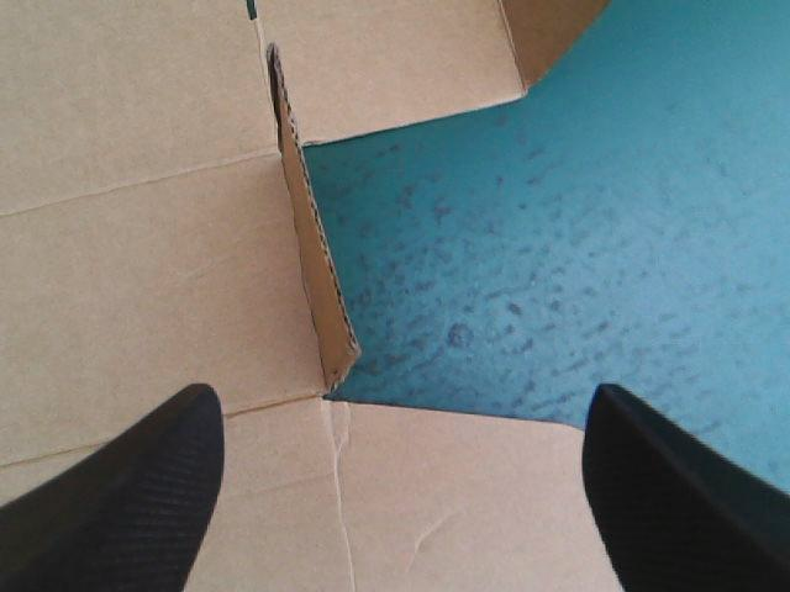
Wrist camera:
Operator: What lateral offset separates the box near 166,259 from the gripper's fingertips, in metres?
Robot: 0.09 metres left.
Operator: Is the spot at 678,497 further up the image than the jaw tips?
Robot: No.
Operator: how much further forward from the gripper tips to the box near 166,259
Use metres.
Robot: ~0.13 metres.
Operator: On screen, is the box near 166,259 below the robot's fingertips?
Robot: No.
